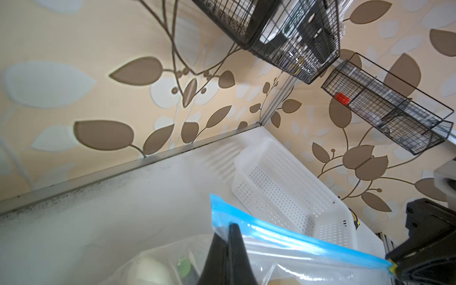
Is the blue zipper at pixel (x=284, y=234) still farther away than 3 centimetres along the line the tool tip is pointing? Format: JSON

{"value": false}

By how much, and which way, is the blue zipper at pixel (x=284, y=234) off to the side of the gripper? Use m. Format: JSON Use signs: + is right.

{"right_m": 0.042}

